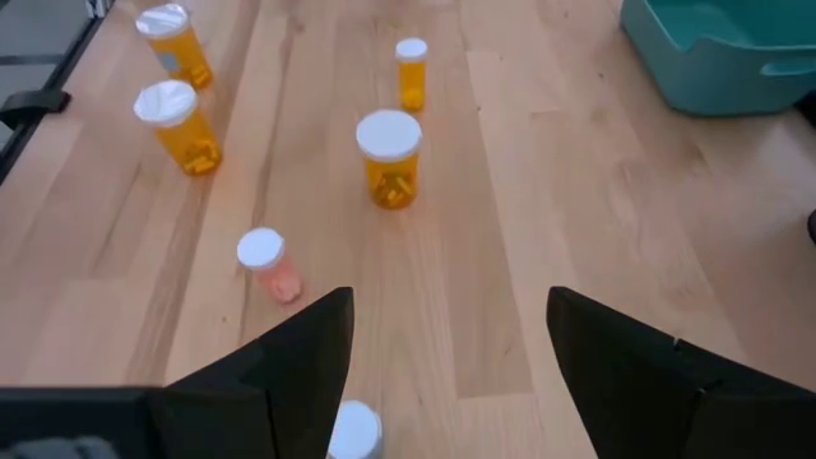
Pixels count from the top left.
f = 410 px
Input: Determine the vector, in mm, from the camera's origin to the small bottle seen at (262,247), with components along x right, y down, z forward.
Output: (-87, 10, 243)
